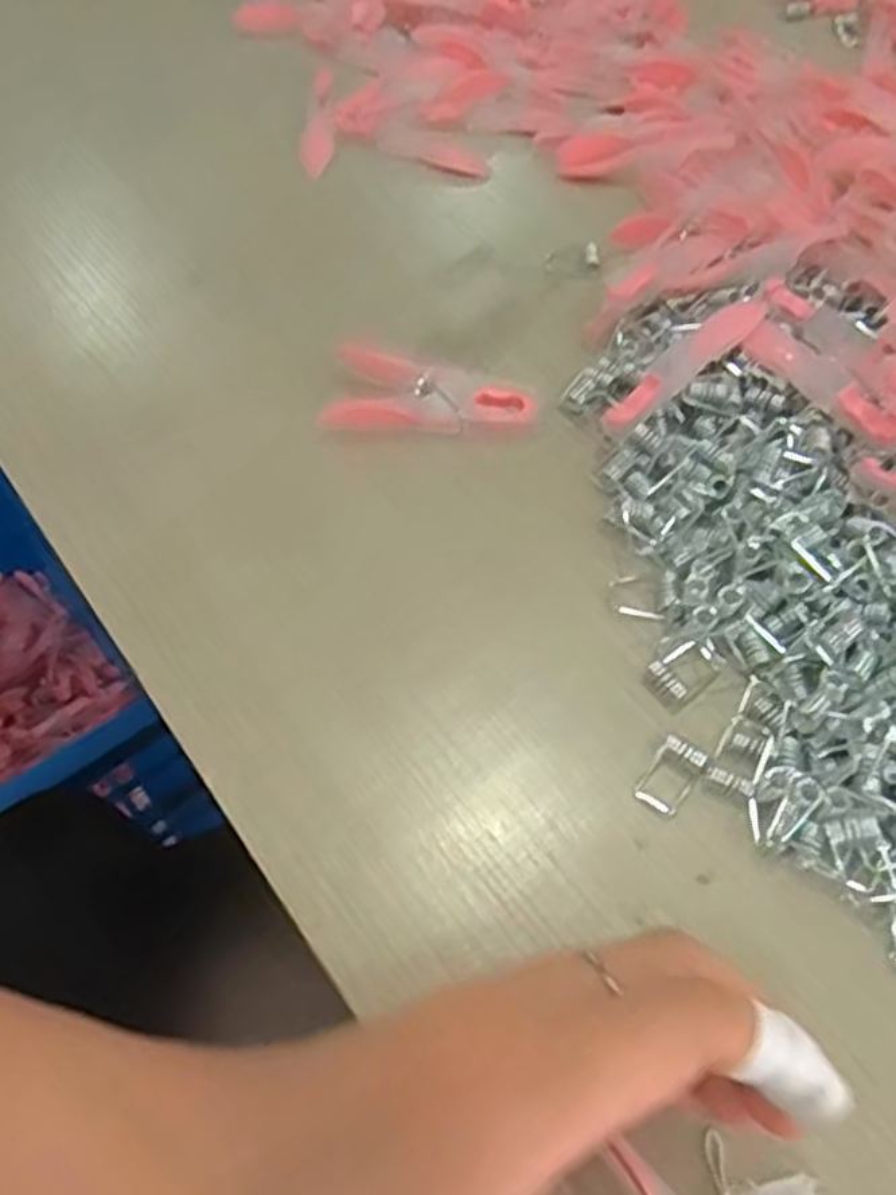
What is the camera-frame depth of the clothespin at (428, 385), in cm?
34.2
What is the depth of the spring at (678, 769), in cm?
27.2
